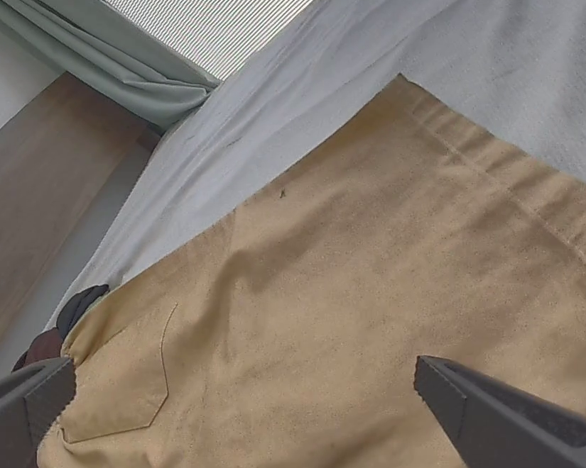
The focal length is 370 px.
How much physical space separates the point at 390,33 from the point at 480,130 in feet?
0.828

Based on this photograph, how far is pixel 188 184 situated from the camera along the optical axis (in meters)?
0.618

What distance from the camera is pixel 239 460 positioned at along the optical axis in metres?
0.163

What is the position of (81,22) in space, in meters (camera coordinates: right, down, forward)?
(-0.696, -0.694, 0.965)

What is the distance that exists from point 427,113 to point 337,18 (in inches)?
17.86

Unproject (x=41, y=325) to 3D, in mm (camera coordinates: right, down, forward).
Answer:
(-666, 269, 854)

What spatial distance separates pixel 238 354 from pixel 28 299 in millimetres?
929

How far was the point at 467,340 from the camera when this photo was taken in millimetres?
129

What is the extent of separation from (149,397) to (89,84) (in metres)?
1.205

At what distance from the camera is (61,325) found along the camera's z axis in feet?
1.747

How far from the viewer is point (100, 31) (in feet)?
3.281

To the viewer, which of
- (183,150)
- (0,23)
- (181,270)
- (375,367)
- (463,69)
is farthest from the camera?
(0,23)

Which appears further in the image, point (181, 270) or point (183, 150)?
point (183, 150)

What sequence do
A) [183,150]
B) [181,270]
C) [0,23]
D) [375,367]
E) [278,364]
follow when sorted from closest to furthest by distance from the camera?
1. [375,367]
2. [278,364]
3. [181,270]
4. [183,150]
5. [0,23]

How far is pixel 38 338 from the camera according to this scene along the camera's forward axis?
0.529 metres

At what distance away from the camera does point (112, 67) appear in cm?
106.2

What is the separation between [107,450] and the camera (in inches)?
9.36

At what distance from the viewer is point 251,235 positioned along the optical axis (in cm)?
28.9

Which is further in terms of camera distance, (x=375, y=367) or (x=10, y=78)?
(x=10, y=78)

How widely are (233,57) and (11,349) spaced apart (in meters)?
1.140

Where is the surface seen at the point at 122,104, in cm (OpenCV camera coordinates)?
(-60.2, -45.2, 116.0)

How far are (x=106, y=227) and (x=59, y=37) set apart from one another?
67.8cm

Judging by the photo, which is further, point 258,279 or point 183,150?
point 183,150
